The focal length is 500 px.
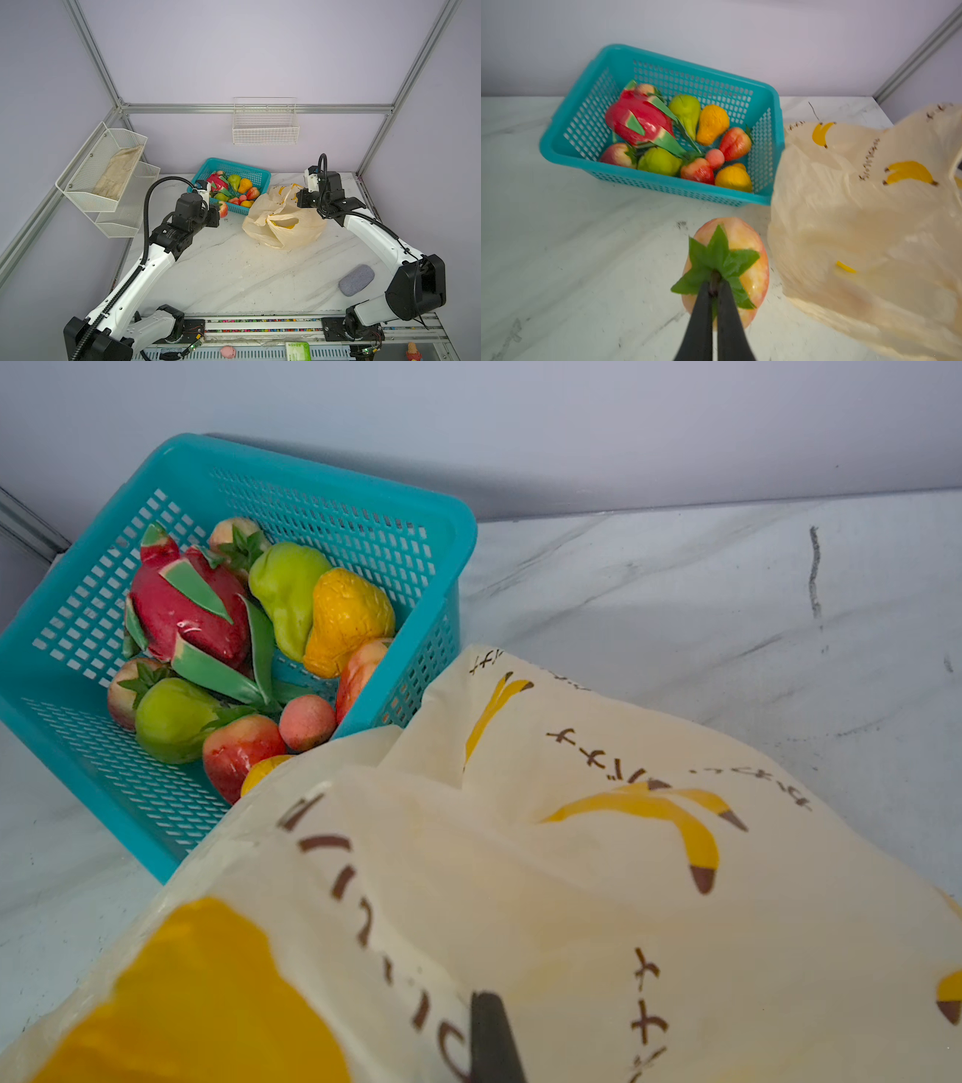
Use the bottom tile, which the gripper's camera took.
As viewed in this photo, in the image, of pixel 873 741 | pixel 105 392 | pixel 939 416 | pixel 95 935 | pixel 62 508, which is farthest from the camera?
pixel 62 508

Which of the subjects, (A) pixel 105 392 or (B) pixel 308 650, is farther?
(A) pixel 105 392

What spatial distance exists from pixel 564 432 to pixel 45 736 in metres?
0.42

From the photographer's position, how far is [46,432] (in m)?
0.49

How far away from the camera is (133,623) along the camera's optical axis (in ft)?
1.23

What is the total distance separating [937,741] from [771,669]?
8.9 cm

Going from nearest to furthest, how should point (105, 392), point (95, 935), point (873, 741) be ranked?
1. point (873, 741)
2. point (95, 935)
3. point (105, 392)

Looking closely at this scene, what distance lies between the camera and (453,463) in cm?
42.0

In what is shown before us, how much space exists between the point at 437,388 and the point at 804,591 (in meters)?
0.29

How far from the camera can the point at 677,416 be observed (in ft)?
1.16

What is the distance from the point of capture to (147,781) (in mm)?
344

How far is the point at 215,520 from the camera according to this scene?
474 mm

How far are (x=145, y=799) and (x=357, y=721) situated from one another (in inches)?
6.67

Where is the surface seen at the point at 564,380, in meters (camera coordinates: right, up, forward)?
(0.057, 0.216, 0.347)

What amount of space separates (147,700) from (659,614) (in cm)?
38.3

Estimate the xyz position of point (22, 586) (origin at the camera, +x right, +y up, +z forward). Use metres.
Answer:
(-0.593, 0.162, 0.623)

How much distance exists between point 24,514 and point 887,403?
2.870 feet

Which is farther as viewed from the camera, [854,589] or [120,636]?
[120,636]

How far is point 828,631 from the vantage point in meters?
0.32

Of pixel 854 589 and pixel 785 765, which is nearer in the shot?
pixel 785 765

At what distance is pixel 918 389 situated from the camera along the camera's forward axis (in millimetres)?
312

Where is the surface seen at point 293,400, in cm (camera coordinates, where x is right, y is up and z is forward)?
(-15.2, 24.2, 40.2)

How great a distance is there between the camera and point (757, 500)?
392 millimetres
